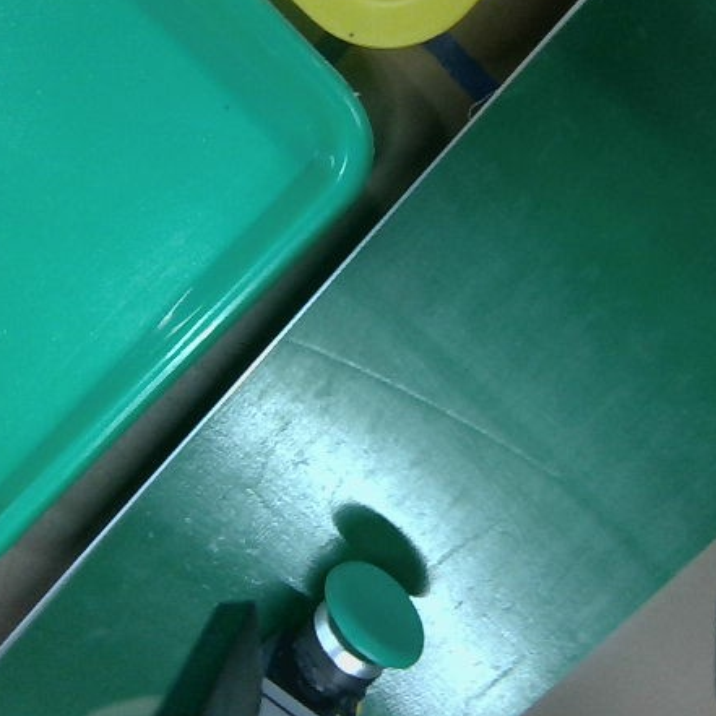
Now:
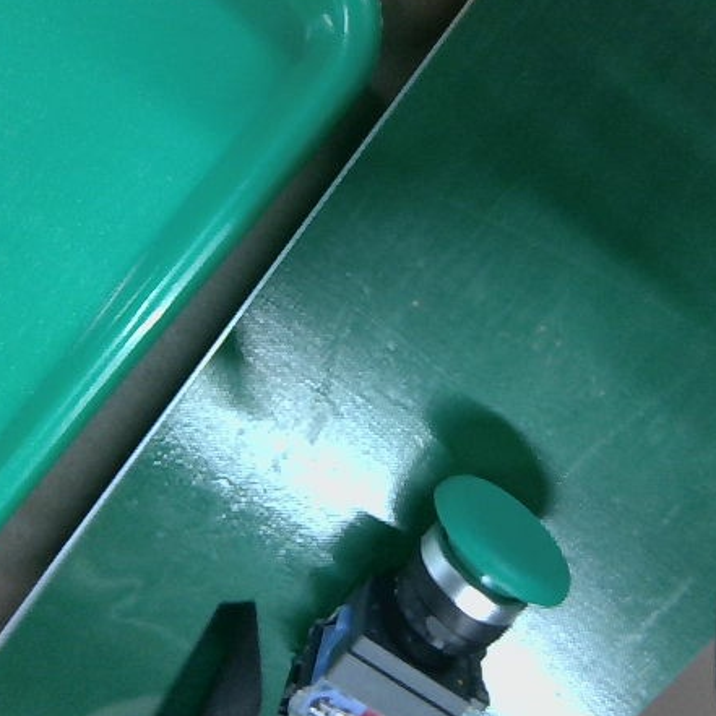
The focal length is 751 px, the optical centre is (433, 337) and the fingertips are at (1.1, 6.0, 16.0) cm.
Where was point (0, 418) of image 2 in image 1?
[46, 426]
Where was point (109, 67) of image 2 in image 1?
[156, 158]
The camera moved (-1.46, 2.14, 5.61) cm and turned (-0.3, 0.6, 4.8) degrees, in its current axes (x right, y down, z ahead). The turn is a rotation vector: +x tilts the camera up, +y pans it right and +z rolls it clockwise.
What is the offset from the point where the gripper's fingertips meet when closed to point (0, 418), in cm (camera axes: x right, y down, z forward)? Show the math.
Match in image 1: (46, 426)
Lens distortion: small
Without the rotation = (46, 426) rotated by (0.3, -0.6, -4.8) degrees = (45, 455)
Shift in x = 45 - 0 = 45 px
Pixels from centre = 45 - 433 = -388 px
Depth = (focal length × move right - pixels from centre × move ahead) / shift = (751 × (-1.46) - (-388) × 5.61) / 45 = (-1096.46 - (-2176.68)) / 45 = 1080.22 / 45 = 24.0 cm
Right of the camera = (x - centre x) × depth / focal length = (0 - 433) × 24.0 / 751 = -13.8 cm
Down from the camera = (y - centre y) × depth / focal length = (418 - 337) × 24.0 / 751 = 2.6 cm
From the fingertips = (right, down, depth) - fingertips = (-13.8, 2.6, 24.0) - (1.1, 6.0, 16.0) = (-14.9, -3.4, 8.0) cm
Between the fingers? no
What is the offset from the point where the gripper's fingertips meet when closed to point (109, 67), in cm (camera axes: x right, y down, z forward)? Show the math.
Match in image 1: (156, 158)
Lens distortion: small
Without the rotation = (156, 158) rotated by (0.3, -0.6, -4.8) degrees = (132, 177)
Shift in y = 177 - 67 = 110 px
Pixels from centre = 177 - 337 = -160 px
Depth = (focal length × move down - pixels from centre × move ahead) / shift = (751 × 2.14 - (-160) × 5.61) / 110 = (1607.14 - (-897.6)) / 110 = 2504.74 / 110 = 22.8 cm
Right of the camera = (x - centre x) × depth / focal length = (109 - 433) × 22.8 / 751 = -9.8 cm
Down from the camera = (y - centre y) × depth / focal length = (67 - 337) × 22.8 / 751 = -8.2 cm
From the fingertips = (right, down, depth) - fingertips = (-9.8, -8.2, 22.8) - (1.1, 6.0, 16.0) = (-10.9, -14.2, 6.8) cm
Between the fingers? no
